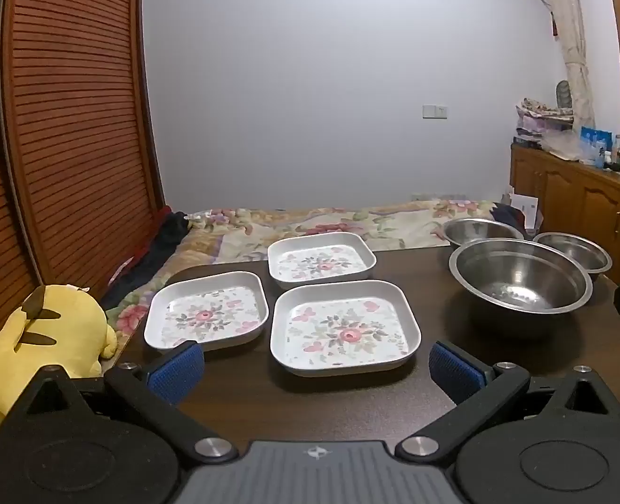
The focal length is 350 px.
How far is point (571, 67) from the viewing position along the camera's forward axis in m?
1.52

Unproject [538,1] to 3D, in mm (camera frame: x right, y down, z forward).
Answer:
(1629, -1849, 1637)

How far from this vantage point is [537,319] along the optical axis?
0.929ft

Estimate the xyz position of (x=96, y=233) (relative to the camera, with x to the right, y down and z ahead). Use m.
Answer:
(-0.679, -0.064, 0.972)

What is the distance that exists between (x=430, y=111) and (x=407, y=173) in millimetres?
455

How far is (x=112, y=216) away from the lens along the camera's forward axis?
1.07 meters

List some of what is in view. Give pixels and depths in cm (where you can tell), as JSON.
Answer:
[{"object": "large bowl", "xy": [519, 278], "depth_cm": 39.9}, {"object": "dark table", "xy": [231, 397], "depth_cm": 30.2}, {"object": "small bowl", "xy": [573, 250]}, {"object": "back bowl", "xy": [481, 228], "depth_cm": 53.0}]

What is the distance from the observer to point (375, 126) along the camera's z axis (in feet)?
6.95

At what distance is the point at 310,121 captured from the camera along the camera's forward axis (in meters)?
2.12

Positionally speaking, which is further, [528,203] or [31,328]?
[528,203]

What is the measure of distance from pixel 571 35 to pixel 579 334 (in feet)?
7.45

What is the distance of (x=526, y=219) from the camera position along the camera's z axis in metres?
1.89

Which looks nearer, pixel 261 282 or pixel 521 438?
pixel 521 438

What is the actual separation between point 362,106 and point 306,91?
14.31 inches

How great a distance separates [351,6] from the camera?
181.7 centimetres

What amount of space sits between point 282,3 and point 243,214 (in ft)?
4.70

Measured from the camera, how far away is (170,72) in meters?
2.00
